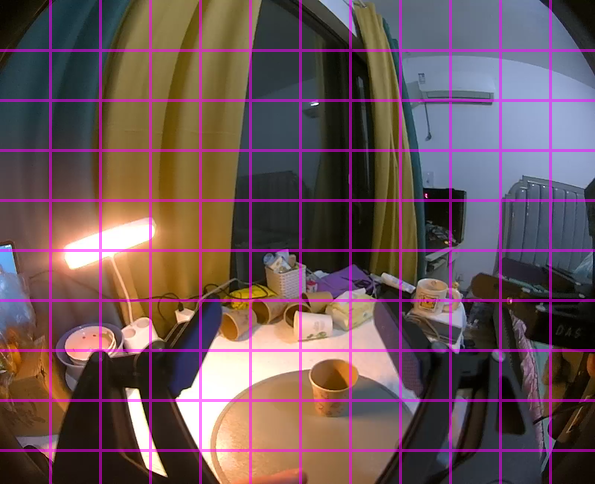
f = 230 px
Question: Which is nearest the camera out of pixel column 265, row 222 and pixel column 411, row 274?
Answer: pixel column 265, row 222

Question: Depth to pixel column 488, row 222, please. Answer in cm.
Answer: 158.2 cm

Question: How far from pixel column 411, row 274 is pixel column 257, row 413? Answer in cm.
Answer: 118.4 cm

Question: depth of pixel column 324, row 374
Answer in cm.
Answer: 32.4 cm

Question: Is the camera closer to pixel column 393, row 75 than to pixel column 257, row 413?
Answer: no

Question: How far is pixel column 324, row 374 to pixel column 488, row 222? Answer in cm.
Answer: 220.7 cm

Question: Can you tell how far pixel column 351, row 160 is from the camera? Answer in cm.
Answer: 120.1 cm

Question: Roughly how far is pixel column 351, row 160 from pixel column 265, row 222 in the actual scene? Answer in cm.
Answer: 62.8 cm

